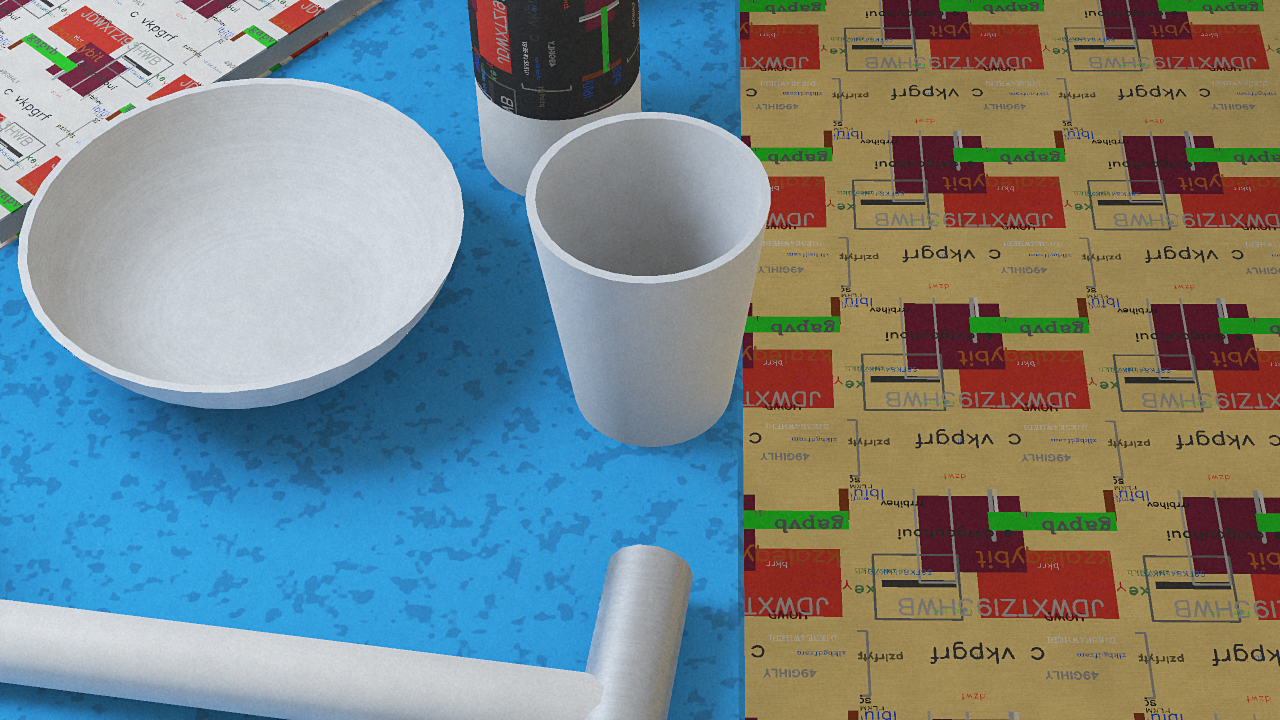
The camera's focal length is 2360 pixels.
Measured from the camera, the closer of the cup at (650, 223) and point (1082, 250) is the cup at (650, 223).
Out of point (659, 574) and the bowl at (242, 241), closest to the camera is point (659, 574).
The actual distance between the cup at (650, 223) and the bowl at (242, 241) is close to 158 millimeters.
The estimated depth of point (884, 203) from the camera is 1735 millimeters.
